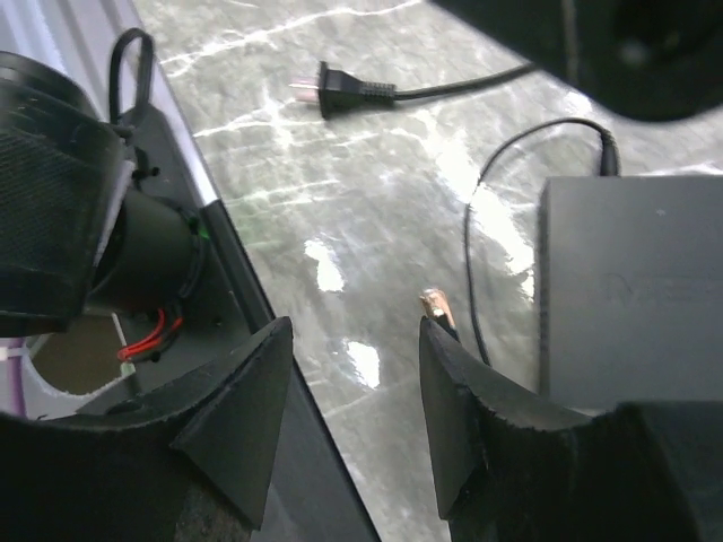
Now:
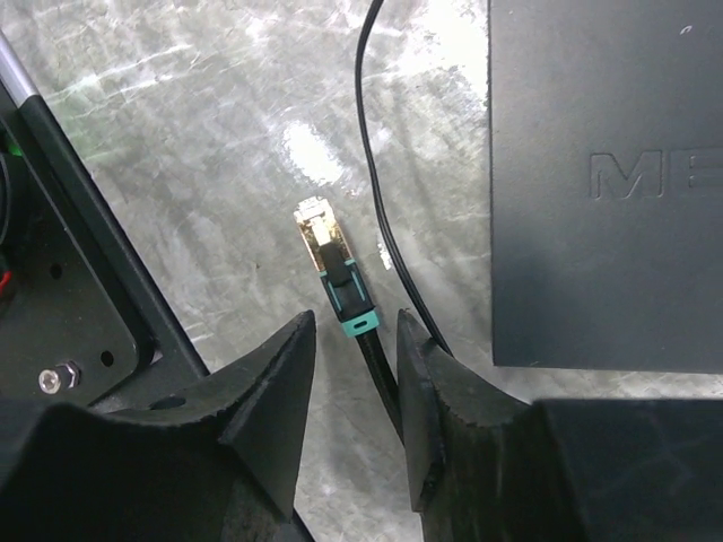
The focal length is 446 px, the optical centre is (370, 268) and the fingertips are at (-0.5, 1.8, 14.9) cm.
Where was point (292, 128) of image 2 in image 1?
[405, 240]
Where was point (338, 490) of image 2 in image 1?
[414, 513]
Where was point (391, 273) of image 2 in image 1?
[472, 343]
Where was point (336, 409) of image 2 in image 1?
[417, 444]
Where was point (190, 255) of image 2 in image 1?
[317, 320]
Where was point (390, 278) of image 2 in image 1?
[468, 347]
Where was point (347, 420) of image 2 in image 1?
[426, 453]
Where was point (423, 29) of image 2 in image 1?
[498, 190]
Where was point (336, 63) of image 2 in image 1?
[439, 203]
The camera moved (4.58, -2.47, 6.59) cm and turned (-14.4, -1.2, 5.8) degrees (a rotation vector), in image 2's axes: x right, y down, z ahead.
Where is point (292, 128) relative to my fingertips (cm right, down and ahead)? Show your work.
Match in image 1: (405, 240)
Lens distortion: small
With the camera's turn undone = (405, 240) rotated by (14.4, 1.2, -5.8) degrees = (407, 119)
Shift in x = 407 - 292 = 115 px
Pixels from centre = 407 - 370 = 37 px
Depth = (focal length × move right - pixels from centre × move ahead) / shift = (446 × 4.58 - 37 × 6.59) / 115 = (2042.68 - 243.83) / 115 = 1798.85 / 115 = 15.6 cm
Right of the camera = (x - centre x) × depth / focal length = (292 - 370) × 15.6 / 446 = -2.7 cm
Down from the camera = (y - centre y) × depth / focal length = (128 - 268) × 15.6 / 446 = -4.9 cm
From the fingertips = (right, down, depth) - fingertips = (-2.7, -4.9, 15.6) - (-0.5, 1.8, 14.9) = (-2.2, -6.7, 0.7) cm
Between the fingers? no
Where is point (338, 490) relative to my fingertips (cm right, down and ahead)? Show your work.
Match in image 1: (414, 513)
Lens distortion: small
With the camera's turn undone = (414, 513) rotated by (14.4, 1.2, -5.8) degrees = (436, 378)
Shift in y = 378 - 490 = -112 px
Pixels from centre = 378 - 268 = 110 px
Depth = (focal length × move down - pixels from centre × move ahead) / shift = (446 × (-2.47) - 110 × 6.59) / (-112) = (-1101.62 - 724.9) / (-112) = -1826.52 / (-112) = 16.3 cm
Right of the camera = (x - centre x) × depth / focal length = (338 - 370) × 16.3 / 446 = -1.2 cm
Down from the camera = (y - centre y) × depth / focal length = (490 - 268) × 16.3 / 446 = 8.1 cm
From the fingertips = (right, down, depth) - fingertips = (-1.2, 8.1, 16.3) - (-0.5, 1.8, 14.9) = (-0.7, 6.3, 1.4) cm
Between the fingers? no
